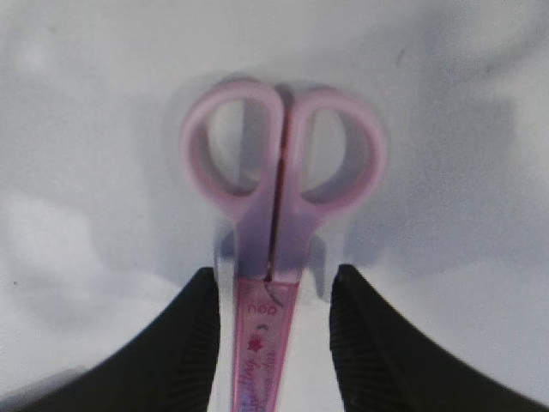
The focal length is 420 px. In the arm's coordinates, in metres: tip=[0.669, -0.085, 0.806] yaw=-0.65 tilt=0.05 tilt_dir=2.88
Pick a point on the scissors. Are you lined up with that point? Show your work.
Scissors: pixel (275, 221)
Where the gripper would land: (272, 278)
Offset right in the image ~ 0.001 m
Offset up in the image ~ 0.016 m
Image right, in the arm's axes = (cos(yaw), sin(yaw)) = (cos(-0.65), sin(-0.65)) = (0.796, -0.605)
Image up, in the arm's axes = (-sin(yaw), cos(yaw)) = (0.605, 0.796)
Move = offset right * image right + offset up * image up = 0.001 * (0.796, -0.605) + 0.016 * (0.605, 0.796) = (0.010, 0.012) m
New position = tip + move = (0.669, -0.085) + (0.010, 0.012) = (0.679, -0.073) m
Length of the move = sqrt(0.010**2 + 0.012**2) = 0.016 m
Lined up (within 0.02 m)? 0.016 < 0.02, so yes
